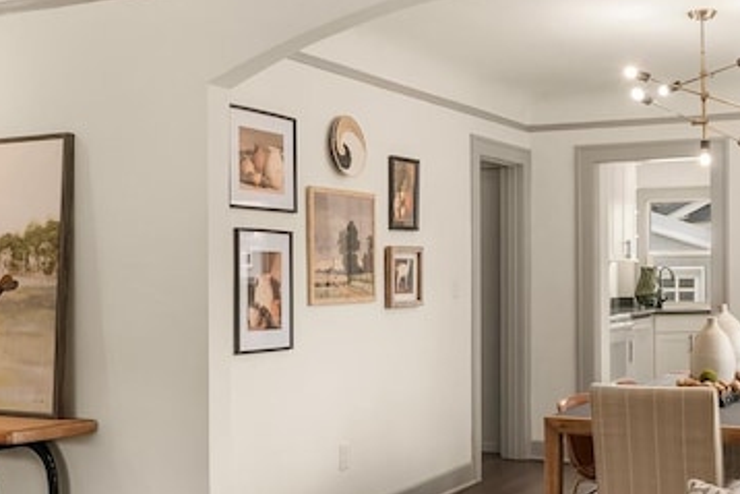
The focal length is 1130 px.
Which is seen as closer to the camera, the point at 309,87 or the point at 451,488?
the point at 309,87

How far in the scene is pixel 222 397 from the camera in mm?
3904

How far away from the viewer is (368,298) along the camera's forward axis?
18.8 ft

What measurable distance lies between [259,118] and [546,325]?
133 inches

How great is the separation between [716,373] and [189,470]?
2.23 metres

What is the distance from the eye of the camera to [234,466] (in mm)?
4736

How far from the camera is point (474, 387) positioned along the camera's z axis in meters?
6.89

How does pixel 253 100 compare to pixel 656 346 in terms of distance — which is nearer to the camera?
pixel 253 100

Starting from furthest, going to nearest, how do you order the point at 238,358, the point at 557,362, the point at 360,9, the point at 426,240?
the point at 557,362 → the point at 426,240 → the point at 238,358 → the point at 360,9

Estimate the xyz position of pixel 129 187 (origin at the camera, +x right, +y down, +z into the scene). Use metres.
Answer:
(-0.84, -0.21, 4.00)

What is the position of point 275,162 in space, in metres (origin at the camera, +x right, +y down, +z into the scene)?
(-0.41, -0.37, 4.98)

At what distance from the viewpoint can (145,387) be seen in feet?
12.9

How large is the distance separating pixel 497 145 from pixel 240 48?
3.59 meters

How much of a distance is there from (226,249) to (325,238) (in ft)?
4.87

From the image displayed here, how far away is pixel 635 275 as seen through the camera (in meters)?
9.73

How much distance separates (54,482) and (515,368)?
4210 millimetres

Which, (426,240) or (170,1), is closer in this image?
(170,1)

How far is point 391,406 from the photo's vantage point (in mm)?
5933

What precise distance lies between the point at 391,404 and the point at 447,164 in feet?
4.89

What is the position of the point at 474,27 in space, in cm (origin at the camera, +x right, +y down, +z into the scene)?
(52, -108, 562)

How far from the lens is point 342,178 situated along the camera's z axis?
18.1ft

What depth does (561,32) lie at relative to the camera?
5753mm

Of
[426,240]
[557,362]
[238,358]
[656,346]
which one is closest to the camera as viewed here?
[238,358]
